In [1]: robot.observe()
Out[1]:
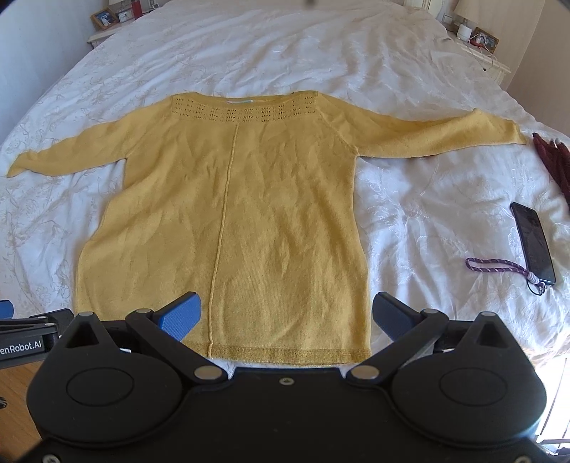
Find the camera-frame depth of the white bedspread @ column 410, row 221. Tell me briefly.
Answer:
The depth is 0.363 m.
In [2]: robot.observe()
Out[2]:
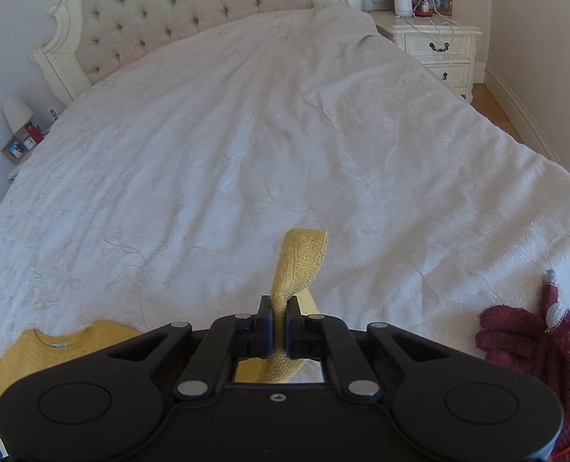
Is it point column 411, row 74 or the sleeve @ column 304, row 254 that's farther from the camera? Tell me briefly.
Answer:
Farther: point column 411, row 74
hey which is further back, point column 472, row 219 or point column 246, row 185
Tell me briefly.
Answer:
point column 246, row 185
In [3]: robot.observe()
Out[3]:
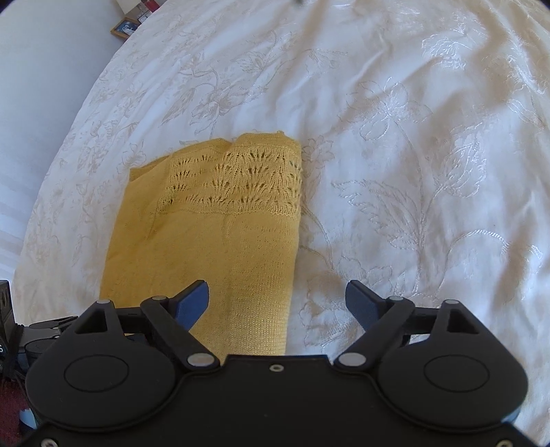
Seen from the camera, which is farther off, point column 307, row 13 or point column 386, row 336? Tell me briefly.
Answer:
Point column 307, row 13.
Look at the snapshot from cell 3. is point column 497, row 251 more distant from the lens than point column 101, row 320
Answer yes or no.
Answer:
yes
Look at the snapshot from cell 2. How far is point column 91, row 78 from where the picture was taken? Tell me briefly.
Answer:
Close to 1.217 m.
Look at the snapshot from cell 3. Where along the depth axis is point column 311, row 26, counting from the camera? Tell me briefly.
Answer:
Roughly 0.255 m.
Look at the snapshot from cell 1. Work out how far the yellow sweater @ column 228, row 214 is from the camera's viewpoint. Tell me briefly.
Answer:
Somewhere near 0.354 m.
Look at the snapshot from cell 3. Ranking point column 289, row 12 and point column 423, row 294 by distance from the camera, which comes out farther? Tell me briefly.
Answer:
Looks like point column 289, row 12.
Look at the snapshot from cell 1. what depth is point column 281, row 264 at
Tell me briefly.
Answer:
Around 0.325 m.
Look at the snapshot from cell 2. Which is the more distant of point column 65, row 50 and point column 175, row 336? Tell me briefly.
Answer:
Point column 65, row 50 is the farther one.
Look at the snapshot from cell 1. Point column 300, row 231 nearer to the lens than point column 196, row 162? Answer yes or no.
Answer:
yes
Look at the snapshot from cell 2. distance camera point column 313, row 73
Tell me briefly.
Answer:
Point column 313, row 73 sits about 0.641 m away.
